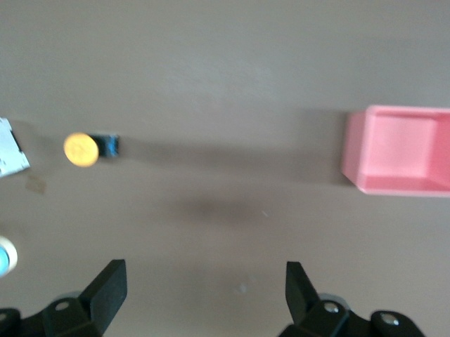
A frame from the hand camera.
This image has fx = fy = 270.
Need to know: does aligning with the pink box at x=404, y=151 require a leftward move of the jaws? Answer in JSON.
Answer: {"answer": false}
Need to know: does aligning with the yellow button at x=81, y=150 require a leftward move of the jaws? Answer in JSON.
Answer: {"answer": true}
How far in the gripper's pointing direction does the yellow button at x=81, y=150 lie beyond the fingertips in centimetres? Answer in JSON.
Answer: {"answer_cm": 17.0}
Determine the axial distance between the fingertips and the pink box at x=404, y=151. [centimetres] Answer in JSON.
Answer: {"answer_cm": 25.1}
